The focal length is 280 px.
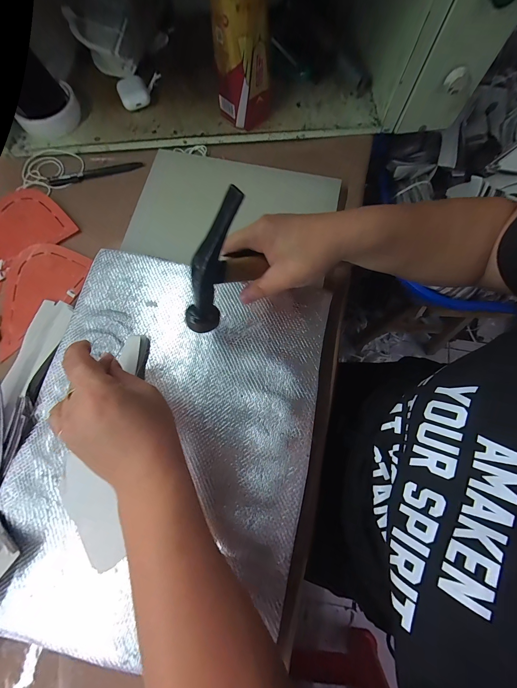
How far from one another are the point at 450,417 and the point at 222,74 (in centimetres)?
49.0

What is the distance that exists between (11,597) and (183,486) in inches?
8.85

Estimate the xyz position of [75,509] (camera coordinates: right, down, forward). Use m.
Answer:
(-0.183, 0.166, 0.276)

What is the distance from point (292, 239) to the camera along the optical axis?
244 mm

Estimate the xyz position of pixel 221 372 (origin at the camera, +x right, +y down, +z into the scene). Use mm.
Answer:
(-42, 33, 316)

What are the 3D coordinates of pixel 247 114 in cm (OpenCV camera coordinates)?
(-1.5, -33.5, 40.2)

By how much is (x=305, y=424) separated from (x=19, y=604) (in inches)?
12.67

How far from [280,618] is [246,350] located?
0.259 metres

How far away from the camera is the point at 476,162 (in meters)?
0.546

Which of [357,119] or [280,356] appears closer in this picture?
[280,356]

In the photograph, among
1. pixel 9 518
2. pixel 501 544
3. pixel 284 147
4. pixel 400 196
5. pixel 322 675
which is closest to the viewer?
pixel 501 544

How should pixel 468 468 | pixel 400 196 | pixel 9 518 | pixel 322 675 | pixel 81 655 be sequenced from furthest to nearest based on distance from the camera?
1. pixel 322 675
2. pixel 400 196
3. pixel 9 518
4. pixel 81 655
5. pixel 468 468

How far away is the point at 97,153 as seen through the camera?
0.425 meters

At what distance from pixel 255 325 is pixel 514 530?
10.42 inches

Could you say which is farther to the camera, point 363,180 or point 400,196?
point 400,196

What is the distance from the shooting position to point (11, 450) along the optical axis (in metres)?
0.292

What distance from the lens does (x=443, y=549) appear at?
18.1cm

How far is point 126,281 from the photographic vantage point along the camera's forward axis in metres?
0.346

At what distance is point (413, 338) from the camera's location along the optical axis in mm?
1039

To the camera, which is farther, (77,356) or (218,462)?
(218,462)

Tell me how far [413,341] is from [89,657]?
3.683 feet

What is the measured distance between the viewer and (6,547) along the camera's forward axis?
0.843 feet

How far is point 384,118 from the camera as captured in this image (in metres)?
0.410
